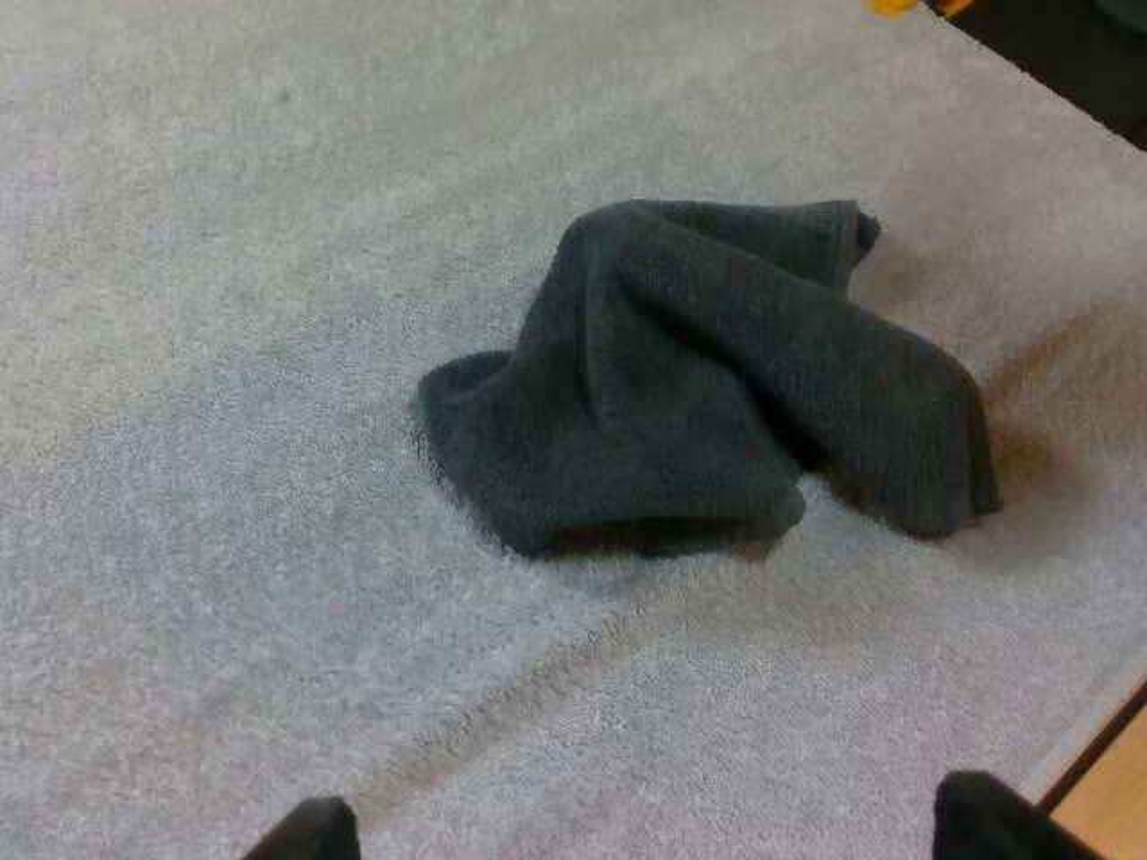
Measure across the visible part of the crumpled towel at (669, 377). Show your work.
Real size ≈ 21.5 cm
Opposite edges: (421, 394), (953, 358)
Size in the image = √((953 − 421)² + (394 − 358)²) = 533 px
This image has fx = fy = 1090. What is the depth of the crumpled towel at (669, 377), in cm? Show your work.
Distance = focal length × real size / size in the image = 1090 × 21.5 / 533 = 44.0 cm
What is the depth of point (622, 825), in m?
0.363
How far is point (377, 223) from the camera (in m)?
0.502
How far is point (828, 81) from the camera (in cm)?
61.5
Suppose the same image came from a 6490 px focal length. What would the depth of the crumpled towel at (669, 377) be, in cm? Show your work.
Distance = focal length × real size / size in the image = 6490 × 21.5 / 533 = 261.8 cm
